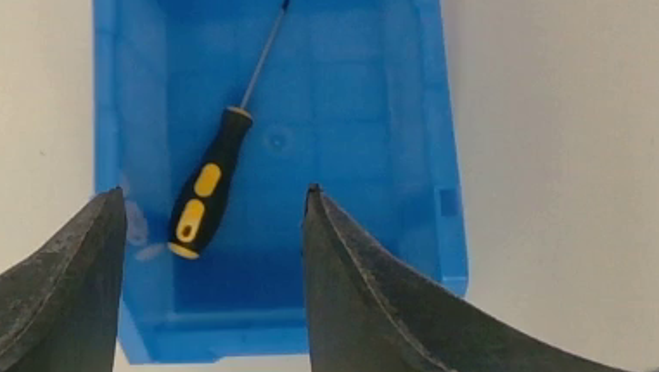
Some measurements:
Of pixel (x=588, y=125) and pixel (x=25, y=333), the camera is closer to pixel (x=25, y=333).
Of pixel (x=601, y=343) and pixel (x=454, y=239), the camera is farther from pixel (x=601, y=343).
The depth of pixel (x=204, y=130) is 0.420 m.
